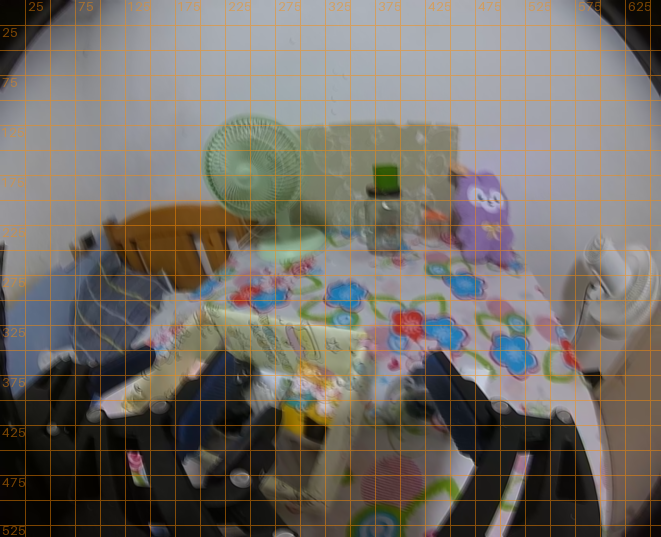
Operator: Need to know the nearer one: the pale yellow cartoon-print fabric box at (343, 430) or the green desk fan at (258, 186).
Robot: the pale yellow cartoon-print fabric box
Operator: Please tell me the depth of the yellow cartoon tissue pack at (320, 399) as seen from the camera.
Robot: 0.205 m
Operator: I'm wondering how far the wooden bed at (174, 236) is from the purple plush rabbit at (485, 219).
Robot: 0.982 m
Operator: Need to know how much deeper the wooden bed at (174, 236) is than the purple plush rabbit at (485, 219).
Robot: 0.376 m
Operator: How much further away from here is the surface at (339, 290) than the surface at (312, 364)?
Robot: 0.218 m
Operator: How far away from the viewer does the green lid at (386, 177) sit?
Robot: 0.456 m
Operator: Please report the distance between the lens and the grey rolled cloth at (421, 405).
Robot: 0.216 m
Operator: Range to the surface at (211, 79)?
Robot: 0.499 m
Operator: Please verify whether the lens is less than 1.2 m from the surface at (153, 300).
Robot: yes
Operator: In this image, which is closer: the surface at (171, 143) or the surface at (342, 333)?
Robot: the surface at (342, 333)
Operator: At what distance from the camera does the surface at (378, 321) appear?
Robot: 0.369 m
